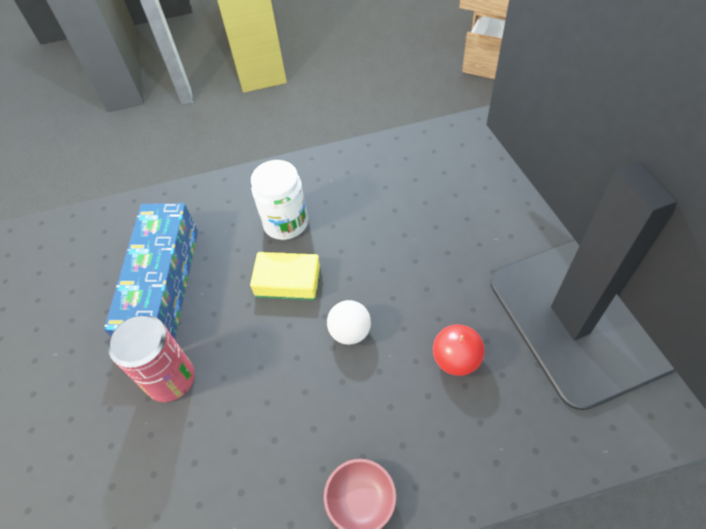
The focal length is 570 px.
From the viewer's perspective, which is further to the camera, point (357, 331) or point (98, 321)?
point (98, 321)

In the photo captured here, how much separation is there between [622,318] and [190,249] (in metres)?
0.61

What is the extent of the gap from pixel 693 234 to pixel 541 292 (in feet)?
0.92

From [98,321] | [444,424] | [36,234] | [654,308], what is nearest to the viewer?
[654,308]

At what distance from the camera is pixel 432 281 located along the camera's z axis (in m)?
0.81

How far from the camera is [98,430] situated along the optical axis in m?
0.72

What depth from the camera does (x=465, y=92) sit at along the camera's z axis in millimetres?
1983

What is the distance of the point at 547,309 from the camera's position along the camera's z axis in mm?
764

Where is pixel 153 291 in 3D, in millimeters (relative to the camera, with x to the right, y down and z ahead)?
(-261, 35, 747)

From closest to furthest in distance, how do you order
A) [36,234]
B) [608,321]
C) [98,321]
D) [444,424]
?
[444,424] → [608,321] → [98,321] → [36,234]

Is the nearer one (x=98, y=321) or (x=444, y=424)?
(x=444, y=424)

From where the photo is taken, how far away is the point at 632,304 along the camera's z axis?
635 mm

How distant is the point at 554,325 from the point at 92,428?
611mm

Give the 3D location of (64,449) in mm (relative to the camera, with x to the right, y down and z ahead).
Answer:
(-359, 230, 709)

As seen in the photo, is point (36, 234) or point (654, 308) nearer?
point (654, 308)

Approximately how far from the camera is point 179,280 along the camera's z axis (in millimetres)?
804

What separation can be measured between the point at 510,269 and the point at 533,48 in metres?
0.30

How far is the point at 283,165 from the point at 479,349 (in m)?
0.37

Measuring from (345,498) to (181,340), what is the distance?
1.013 ft

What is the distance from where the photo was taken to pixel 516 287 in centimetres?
78.5

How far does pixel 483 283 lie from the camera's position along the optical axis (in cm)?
80.4

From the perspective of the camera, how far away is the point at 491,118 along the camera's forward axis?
0.80 metres

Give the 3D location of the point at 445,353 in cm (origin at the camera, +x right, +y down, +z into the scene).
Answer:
(11.3, 11.0, 69.6)
